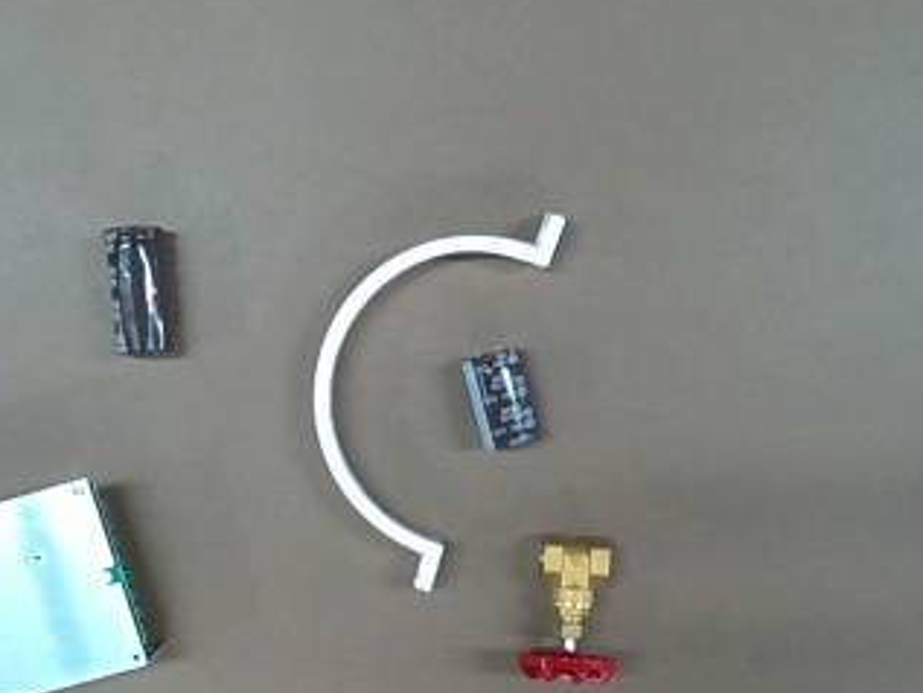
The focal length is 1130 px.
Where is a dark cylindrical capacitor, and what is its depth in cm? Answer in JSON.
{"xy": [138, 248], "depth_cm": 55.0}
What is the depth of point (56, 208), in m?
0.567
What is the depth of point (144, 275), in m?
0.551
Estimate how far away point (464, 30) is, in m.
0.556
